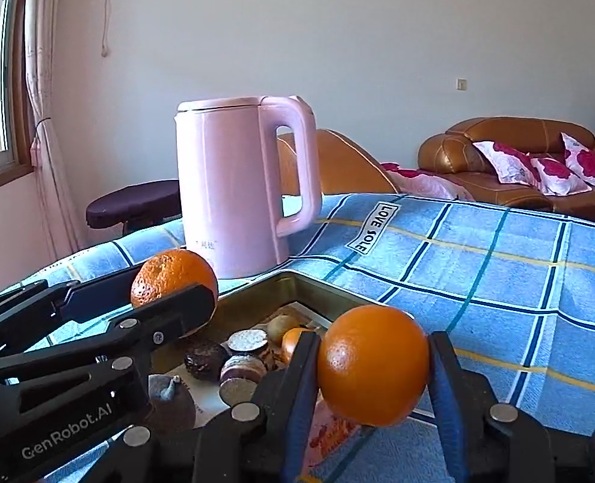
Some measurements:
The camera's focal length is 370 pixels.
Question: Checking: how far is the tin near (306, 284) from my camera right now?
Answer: Looks like 14 inches.

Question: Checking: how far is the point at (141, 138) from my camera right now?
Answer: Looks like 83 inches.

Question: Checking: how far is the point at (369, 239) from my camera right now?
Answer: Looks like 19 inches.

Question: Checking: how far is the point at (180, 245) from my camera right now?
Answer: Looks like 21 inches.

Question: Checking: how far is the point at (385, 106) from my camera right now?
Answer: Looks like 94 inches.

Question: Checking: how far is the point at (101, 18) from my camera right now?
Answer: Looks like 70 inches.

